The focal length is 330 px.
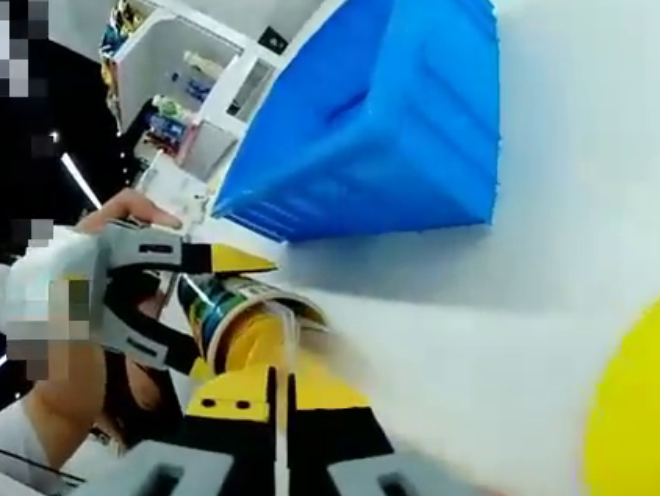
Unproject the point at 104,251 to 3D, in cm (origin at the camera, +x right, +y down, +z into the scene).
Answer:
(-16.6, 0.7, 20.4)

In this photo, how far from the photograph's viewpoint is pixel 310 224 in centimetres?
22.5

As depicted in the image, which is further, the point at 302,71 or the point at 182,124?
the point at 182,124

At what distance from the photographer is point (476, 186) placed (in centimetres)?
12.8

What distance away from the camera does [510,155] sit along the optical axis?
134mm

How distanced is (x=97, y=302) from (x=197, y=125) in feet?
3.112

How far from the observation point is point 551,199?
10.9 centimetres

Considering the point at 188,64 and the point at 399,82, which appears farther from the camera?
the point at 188,64

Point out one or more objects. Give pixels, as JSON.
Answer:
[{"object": "white table", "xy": [648, 130]}]

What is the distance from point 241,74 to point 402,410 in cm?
119.4

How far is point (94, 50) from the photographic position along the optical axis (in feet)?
3.851

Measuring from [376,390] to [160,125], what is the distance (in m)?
1.404

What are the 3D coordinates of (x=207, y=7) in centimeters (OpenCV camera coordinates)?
(-105.6, -215.7, 223.0)

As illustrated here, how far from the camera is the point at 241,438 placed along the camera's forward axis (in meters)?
0.067

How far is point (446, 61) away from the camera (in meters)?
0.119

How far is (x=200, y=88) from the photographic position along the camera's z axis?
1232mm

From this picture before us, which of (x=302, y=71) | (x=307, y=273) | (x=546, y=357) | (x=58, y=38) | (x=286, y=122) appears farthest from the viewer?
(x=58, y=38)

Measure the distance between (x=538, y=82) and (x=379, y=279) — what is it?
0.453 ft
